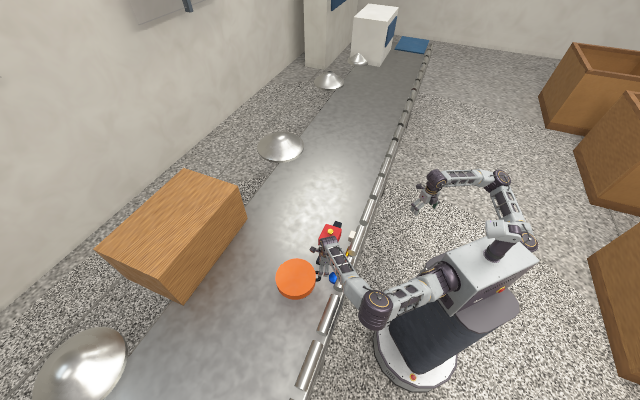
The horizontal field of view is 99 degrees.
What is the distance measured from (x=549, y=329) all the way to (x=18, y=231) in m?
4.624

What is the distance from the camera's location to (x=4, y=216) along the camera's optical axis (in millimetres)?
2232

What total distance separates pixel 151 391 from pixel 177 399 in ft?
0.460

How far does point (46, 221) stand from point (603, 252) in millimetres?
5243

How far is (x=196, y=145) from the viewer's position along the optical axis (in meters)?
3.981

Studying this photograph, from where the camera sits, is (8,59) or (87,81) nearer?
(8,59)

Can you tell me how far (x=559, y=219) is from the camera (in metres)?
3.162

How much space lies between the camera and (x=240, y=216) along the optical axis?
1.934 metres

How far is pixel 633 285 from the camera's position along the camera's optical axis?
2.245 m

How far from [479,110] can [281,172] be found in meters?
4.073

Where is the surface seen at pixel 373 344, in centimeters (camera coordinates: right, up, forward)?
(42.6, -114.9, 218.6)

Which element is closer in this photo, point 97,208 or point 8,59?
point 8,59

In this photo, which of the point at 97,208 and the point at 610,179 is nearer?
the point at 97,208

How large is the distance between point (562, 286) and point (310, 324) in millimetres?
2600

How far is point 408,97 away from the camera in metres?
3.179

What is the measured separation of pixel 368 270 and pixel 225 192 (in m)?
1.625

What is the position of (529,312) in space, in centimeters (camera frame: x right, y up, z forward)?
(187.1, -100.5, 245.5)

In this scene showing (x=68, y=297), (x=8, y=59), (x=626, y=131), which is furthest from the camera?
(x=626, y=131)

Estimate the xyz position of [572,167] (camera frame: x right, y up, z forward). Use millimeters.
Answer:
(3460, 445, 3766)

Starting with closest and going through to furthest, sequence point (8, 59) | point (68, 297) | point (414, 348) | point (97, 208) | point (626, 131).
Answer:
point (414, 348) < point (8, 59) < point (68, 297) < point (97, 208) < point (626, 131)

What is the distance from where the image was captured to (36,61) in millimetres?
2138

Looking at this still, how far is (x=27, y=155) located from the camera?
225.4 centimetres

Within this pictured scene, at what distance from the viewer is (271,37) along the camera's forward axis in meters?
4.964
